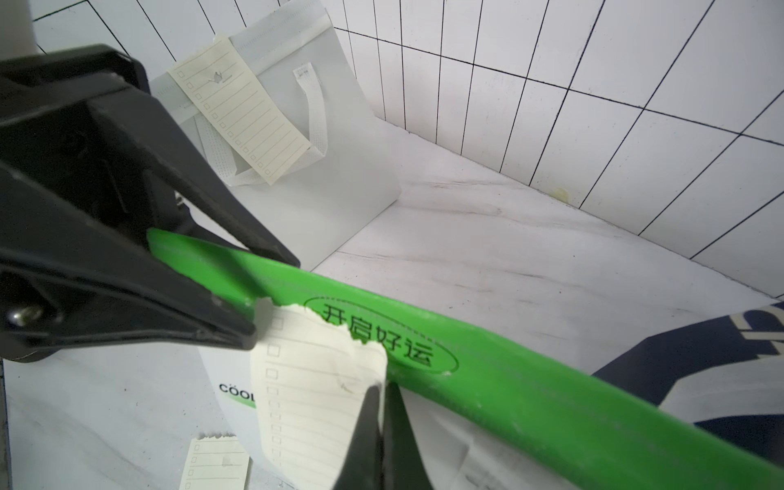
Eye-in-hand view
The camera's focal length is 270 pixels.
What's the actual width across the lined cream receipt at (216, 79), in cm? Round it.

7 centimeters wide.

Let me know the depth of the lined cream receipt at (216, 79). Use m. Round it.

Looks like 0.28 meters.

